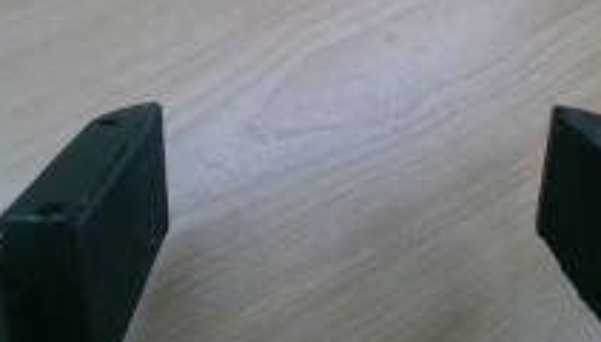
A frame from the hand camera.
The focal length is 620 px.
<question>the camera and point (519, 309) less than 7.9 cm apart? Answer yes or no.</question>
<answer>no</answer>
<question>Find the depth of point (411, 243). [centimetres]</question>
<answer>12.2</answer>
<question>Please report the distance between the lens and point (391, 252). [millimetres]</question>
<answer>121</answer>
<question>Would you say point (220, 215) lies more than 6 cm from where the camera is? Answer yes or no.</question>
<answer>yes</answer>
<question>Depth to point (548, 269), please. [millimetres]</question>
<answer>123</answer>
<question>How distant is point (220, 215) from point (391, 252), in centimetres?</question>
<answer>3.4</answer>
